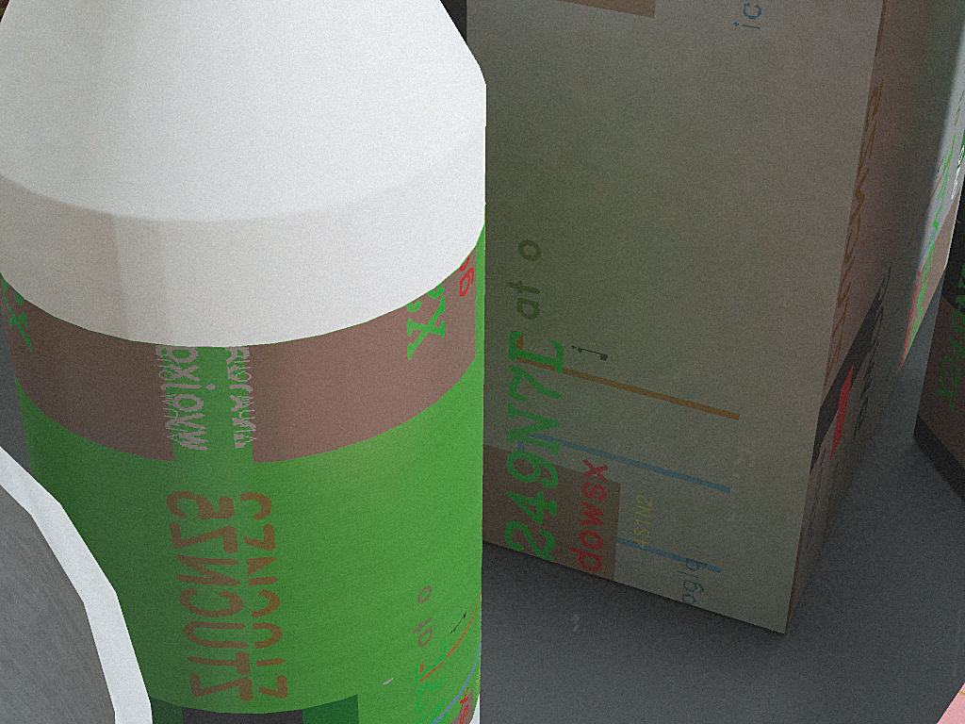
What's the distance to pixel x=954, y=570 from the camera position? [millimeters]
296 millimeters
Please report the distance between the lens and pixel x=230, y=201. [millimeters]
172 millimeters
dist pixel x=954, y=570 to pixel x=915, y=271? [millimeters]
63 millimeters
Is pixel x=915, y=271 or pixel x=365, y=78 the nearer one?
pixel x=365, y=78
Please report the distance between the lens and pixel x=27, y=329. [millimeters]
192 millimeters
Checking: how far is pixel x=454, y=19 from my camera right now? [millimeters]
395 millimeters
How far back from the lens is pixel x=121, y=37? [millimeters]
171 millimeters
